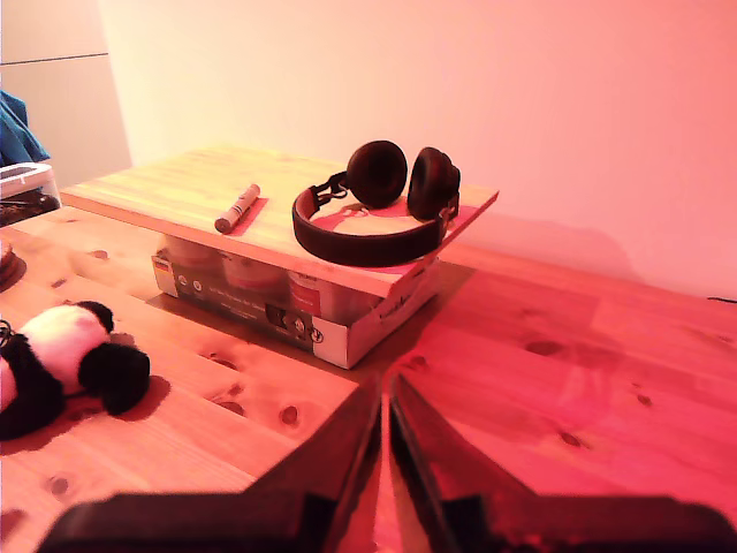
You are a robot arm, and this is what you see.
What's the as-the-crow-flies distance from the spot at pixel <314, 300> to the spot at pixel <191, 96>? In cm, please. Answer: 66
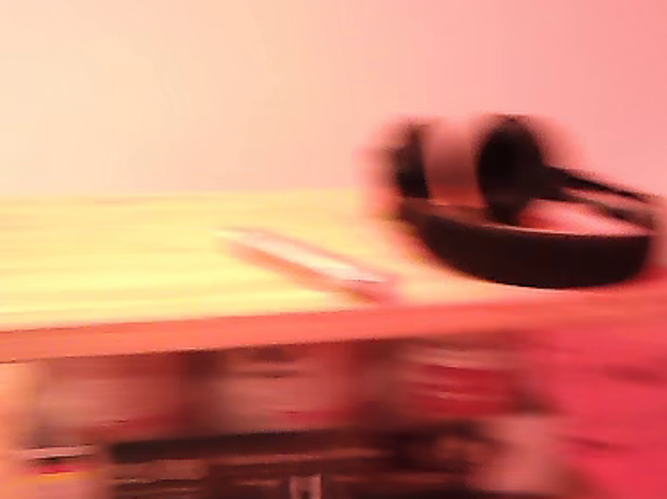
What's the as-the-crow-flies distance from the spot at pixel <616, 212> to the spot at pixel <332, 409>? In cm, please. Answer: 23
